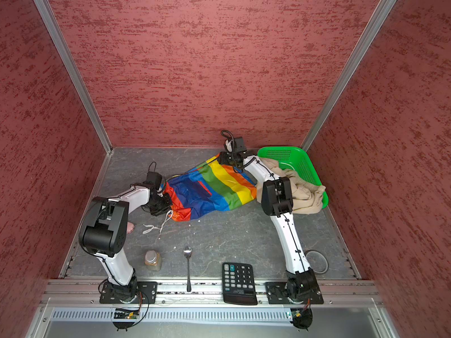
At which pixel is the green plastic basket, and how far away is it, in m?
(294, 158), 1.097 m
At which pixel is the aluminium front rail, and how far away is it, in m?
(352, 292), 0.773 m
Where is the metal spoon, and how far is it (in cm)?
(188, 251), 84.2 cm
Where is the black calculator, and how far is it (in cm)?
(239, 284), 75.6 cm
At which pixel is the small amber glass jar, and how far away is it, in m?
(153, 260), 0.724 m
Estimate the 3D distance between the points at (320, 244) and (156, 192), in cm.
73.2
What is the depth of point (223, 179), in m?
1.089
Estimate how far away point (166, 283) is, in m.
0.786
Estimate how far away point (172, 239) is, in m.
0.885
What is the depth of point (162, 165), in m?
1.162
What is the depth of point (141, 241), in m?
0.879
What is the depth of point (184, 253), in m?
0.842
